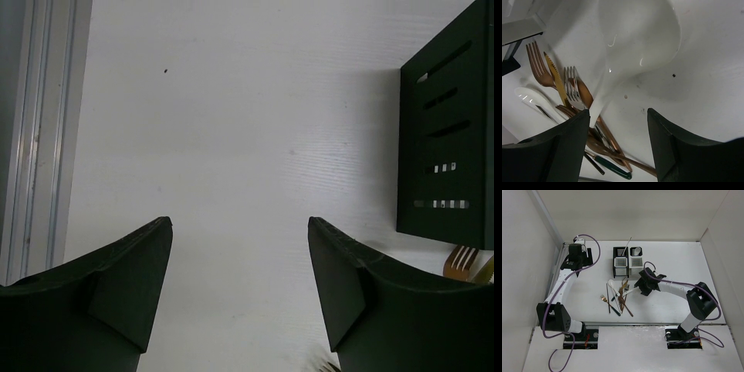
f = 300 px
Horizontally speaking, is the metal rail located at (35, 132) right of the tool tip?
Answer: no
Looking at this frame, how far are the fingertips from the black caddy located at (451, 132)?
Answer: 21.3 centimetres
Where along the depth axis is the metal rail located at (35, 132), counting from the camera?
Answer: 36.7 centimetres
